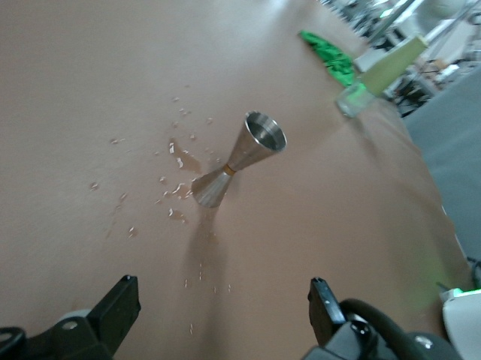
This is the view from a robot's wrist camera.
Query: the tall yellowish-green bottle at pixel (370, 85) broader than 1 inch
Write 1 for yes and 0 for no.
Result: 1
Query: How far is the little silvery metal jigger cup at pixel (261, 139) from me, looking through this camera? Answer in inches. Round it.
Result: By my estimate, the little silvery metal jigger cup at pixel (261, 139) is 11 inches from the camera.
